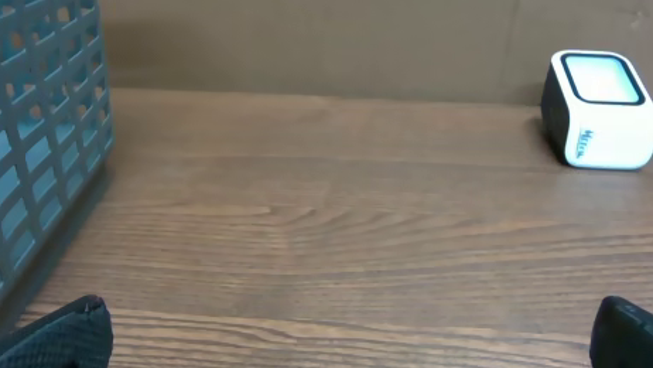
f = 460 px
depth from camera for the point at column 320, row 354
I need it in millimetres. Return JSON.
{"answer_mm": 289}
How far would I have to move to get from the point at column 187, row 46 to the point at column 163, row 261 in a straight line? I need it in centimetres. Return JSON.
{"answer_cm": 38.3}
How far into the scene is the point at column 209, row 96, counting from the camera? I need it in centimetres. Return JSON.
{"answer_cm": 62.6}
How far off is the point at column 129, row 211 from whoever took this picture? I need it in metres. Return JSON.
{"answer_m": 0.409}
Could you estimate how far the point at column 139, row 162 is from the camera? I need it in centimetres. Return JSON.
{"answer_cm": 47.9}
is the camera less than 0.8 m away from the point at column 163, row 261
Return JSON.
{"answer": true}
